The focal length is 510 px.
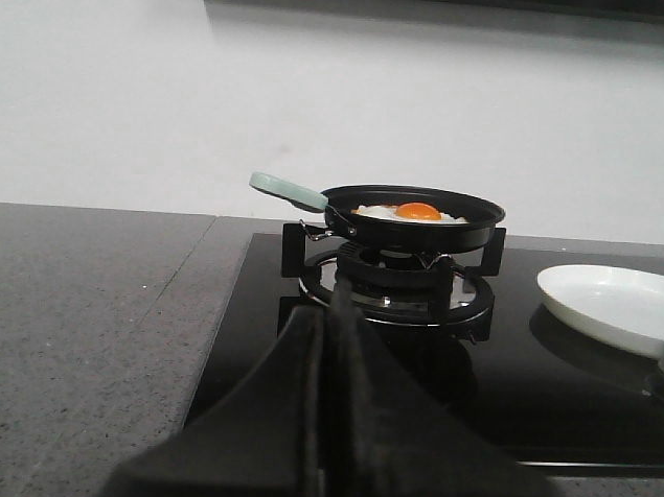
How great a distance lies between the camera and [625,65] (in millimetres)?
710

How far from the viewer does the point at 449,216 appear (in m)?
0.483

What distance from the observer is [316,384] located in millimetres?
94

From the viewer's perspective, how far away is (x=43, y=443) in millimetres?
261

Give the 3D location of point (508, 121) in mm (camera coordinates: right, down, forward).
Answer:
(251, -180, 724)

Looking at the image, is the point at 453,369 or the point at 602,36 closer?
the point at 453,369

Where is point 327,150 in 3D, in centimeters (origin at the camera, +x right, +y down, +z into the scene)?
(-0.6, -13.9, 72.4)

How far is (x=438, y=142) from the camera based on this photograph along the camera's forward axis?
72.8cm

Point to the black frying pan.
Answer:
(415, 218)

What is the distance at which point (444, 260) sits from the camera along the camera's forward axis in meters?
0.410

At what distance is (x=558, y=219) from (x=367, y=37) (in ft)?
1.282

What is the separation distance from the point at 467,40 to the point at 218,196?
0.408 meters

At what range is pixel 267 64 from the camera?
681 mm

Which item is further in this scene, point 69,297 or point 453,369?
point 69,297

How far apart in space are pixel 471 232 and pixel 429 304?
0.231 ft

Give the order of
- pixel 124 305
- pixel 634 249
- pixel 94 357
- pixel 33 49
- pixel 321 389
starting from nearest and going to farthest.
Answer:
pixel 321 389, pixel 94 357, pixel 124 305, pixel 33 49, pixel 634 249

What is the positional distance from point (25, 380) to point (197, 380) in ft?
0.326

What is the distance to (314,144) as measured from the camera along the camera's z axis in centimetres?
71.9
